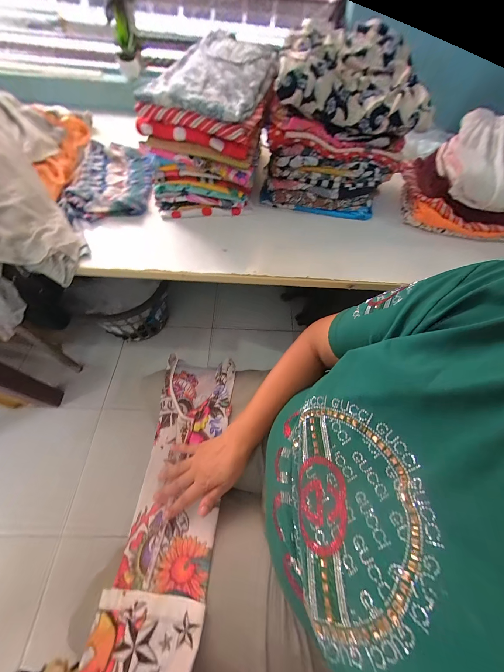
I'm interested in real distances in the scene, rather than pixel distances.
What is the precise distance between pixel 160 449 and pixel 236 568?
22.2 cm

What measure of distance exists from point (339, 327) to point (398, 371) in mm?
133

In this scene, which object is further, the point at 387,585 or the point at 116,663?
the point at 116,663

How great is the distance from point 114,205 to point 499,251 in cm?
82.8

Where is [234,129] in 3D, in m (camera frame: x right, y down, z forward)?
(-0.026, -0.318, 0.373)

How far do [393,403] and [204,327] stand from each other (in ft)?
3.395

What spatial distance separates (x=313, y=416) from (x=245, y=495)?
0.270 meters

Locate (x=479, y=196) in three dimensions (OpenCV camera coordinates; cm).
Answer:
(43.8, -26.9, 46.6)

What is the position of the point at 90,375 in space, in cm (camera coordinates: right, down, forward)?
(-70.3, 17.2, 105.4)

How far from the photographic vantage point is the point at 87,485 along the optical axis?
83.5cm

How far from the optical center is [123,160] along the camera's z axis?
1.907ft

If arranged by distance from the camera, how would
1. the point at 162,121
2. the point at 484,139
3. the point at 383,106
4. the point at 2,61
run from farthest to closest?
the point at 2,61 > the point at 484,139 > the point at 383,106 > the point at 162,121

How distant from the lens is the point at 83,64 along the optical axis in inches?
28.07

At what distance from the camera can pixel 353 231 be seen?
1.837 feet

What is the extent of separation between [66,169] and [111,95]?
0.405 m

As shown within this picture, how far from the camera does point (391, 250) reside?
1.876 feet

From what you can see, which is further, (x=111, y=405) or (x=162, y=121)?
(x=111, y=405)

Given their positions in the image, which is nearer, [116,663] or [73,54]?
[116,663]

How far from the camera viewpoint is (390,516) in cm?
19.3

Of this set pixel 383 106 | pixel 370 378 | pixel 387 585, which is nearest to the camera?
pixel 387 585

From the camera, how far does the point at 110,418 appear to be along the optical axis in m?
0.942

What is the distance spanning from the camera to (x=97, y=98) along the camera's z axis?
730 millimetres

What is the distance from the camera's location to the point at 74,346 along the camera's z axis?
3.353ft
